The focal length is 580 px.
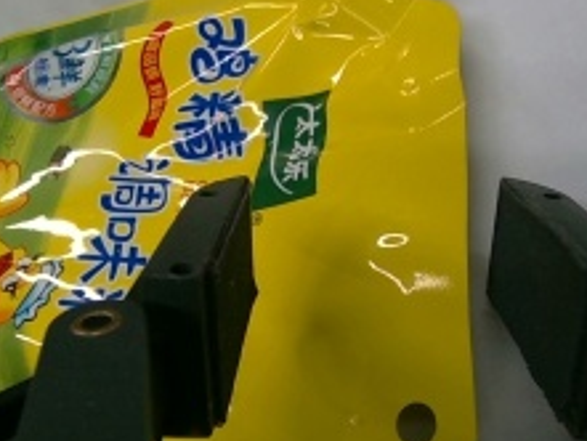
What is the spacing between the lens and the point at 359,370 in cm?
11.7

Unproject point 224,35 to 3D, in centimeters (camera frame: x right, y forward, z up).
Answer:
(-2.0, 16.8, 5.4)

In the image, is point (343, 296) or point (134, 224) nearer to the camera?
point (343, 296)

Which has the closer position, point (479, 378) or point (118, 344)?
point (118, 344)

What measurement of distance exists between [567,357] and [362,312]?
2.04 inches

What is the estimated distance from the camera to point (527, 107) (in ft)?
0.422

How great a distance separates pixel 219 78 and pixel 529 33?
0.273 feet

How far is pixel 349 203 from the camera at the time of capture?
12.8cm

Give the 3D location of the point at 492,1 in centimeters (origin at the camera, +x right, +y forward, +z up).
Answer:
(5.2, 14.7, 5.7)

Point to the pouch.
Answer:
[158, 213]

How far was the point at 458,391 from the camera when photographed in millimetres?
108

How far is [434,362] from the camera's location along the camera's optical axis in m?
0.112

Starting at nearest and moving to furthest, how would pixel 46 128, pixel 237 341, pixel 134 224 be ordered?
pixel 237 341
pixel 134 224
pixel 46 128

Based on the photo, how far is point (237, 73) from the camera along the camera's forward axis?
0.529 ft

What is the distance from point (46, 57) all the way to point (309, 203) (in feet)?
0.357

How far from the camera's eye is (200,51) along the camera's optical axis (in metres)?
0.169

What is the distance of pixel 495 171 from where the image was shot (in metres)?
0.126

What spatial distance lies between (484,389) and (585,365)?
0.047 meters
